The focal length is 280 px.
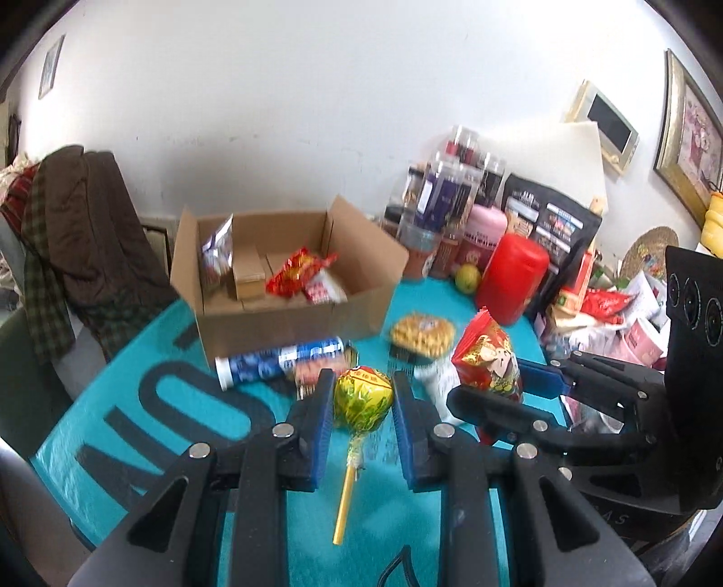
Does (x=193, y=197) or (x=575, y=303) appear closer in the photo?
(x=575, y=303)

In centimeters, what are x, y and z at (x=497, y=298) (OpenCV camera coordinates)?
(23.9, -1.3, 44.4)

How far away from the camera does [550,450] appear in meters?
0.073

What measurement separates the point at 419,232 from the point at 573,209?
307 millimetres

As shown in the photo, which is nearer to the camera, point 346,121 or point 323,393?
point 323,393

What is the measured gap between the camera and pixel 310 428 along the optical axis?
0.260 feet

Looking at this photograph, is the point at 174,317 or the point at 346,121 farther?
the point at 346,121

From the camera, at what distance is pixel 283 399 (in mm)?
273

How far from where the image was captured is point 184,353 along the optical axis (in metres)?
0.280

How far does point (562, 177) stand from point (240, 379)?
2.371ft

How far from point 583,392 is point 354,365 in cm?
22.3

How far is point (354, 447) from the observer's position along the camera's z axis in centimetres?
11.0

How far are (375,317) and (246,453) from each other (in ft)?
0.946

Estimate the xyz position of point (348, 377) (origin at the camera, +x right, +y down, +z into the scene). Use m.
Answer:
(-0.005, 0.028, 0.106)

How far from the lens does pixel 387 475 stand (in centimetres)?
22.9

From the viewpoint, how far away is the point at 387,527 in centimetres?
18.7

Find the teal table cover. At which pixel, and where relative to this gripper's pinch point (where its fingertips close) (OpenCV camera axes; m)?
(148, 407), offset (-0.221, 0.071, 0.082)

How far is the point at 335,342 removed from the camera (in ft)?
1.031
